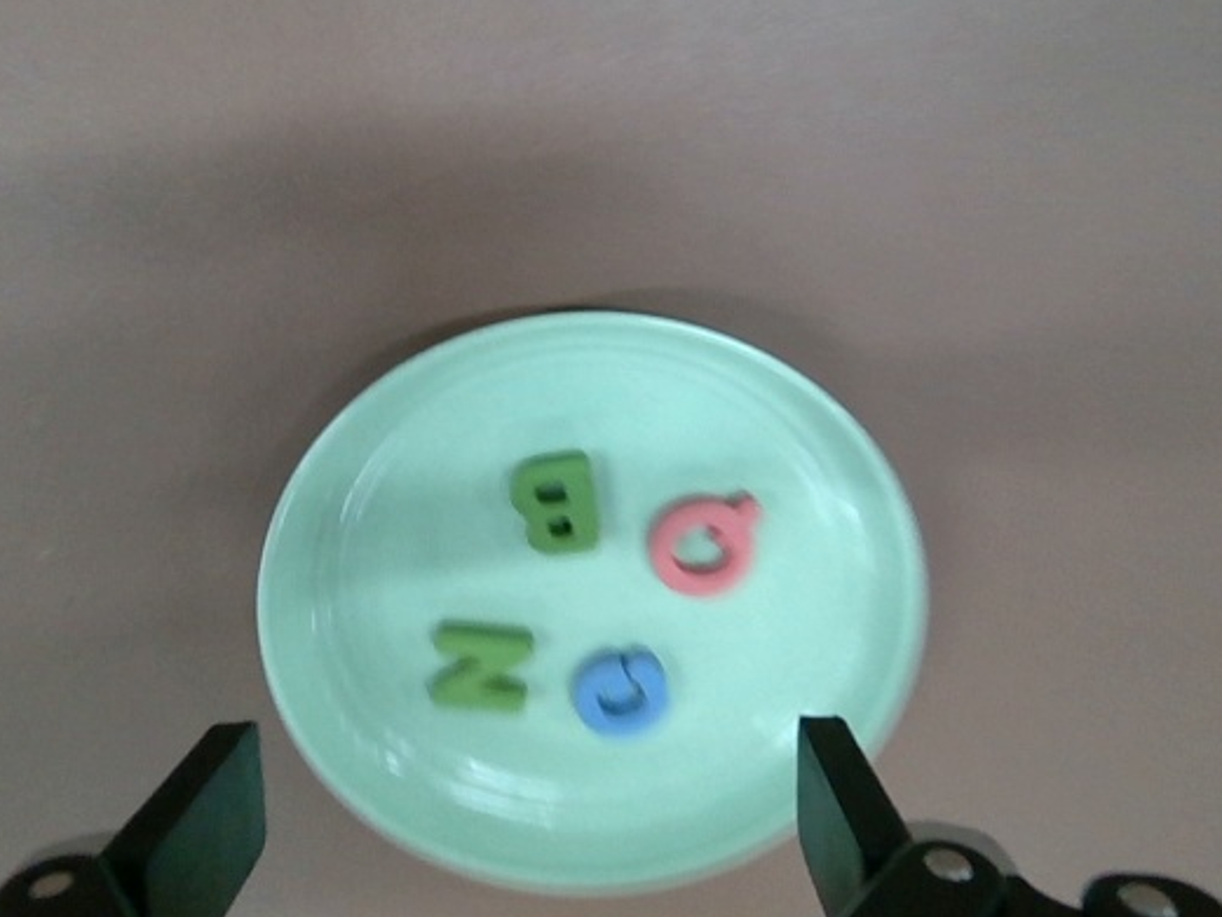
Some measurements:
If the length of the green plate at 399,531 is found by multiplying the length of the small green letter at 550,488 by some factor, would a factor smaller than 1 be wrong?
yes
To move the green plate at 399,531 toward the middle of the image, do I slide it right or left?
right
Which would need the smaller protective sleeve, the green plate at 399,531 or the small green letter at 550,488?
the small green letter
For someone facing the lens head-on, which arm, right or left, would have to reach across their body to touch the green plate at 399,531?
left
